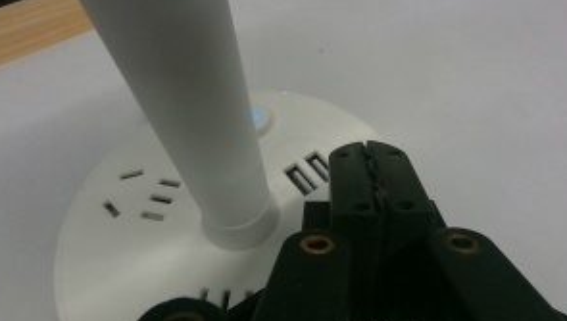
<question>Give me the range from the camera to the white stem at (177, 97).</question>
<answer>Looks like 79 mm.</answer>
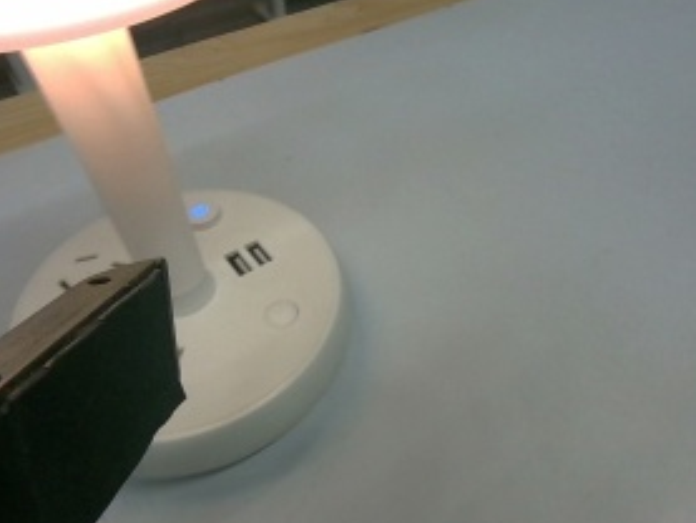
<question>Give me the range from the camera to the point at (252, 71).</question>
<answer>Looks like 364 mm.</answer>
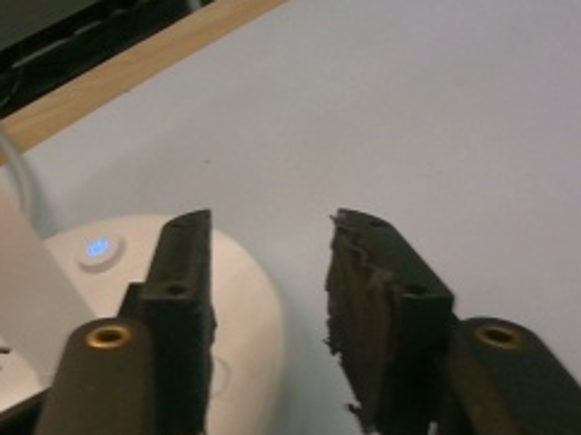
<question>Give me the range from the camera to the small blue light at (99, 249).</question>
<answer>Looks like 165 mm.</answer>
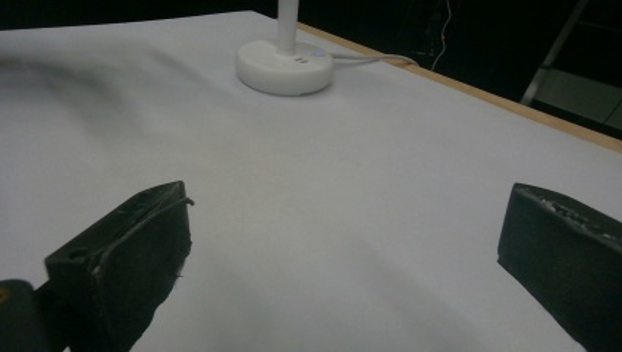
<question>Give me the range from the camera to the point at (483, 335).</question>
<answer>Looks like 162 mm.</answer>
